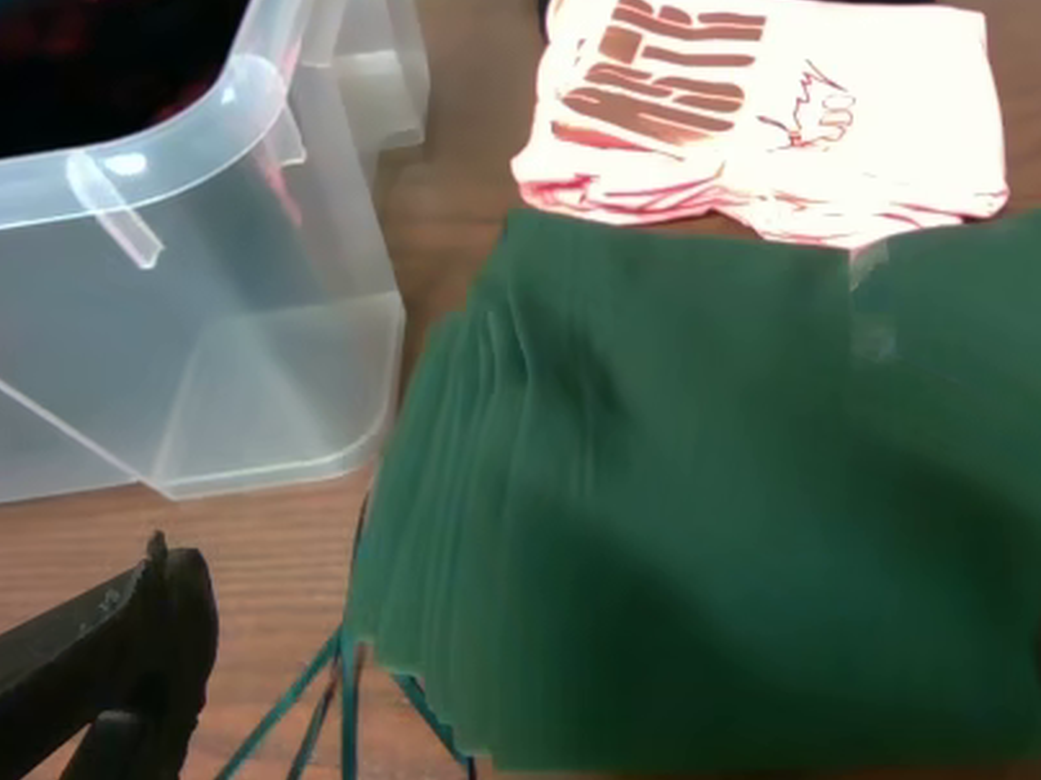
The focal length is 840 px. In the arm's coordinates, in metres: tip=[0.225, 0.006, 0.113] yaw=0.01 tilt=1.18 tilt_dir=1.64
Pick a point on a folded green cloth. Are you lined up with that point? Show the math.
Folded green cloth: at (864, 477)
Where the gripper would land if lowered straight down: below the image
Offset right in the image ~ 0.046 m
Offset up in the image ~ 0.076 m
Image right, in the arm's axes = (cos(yaw), sin(yaw)) = (cos(0.01), sin(0.01)) = (1.000, 0.010)
Image up, in the arm's axes = (-sin(yaw), cos(yaw)) = (-0.010, 1.000)
Move = offset right * image right + offset up * image up = 0.046 * (1.000, 0.010) + 0.076 * (-0.010, 1.000) = (0.045, 0.076) m
Goal = tip + move = (0.225, 0.006) + (0.045, 0.076) = (0.270, 0.082) m
Distance to move = sqrt(0.045**2 + 0.076**2) = 0.088 m
Lined up (within 0.02 m)? 0.088 >= 0.02, so no
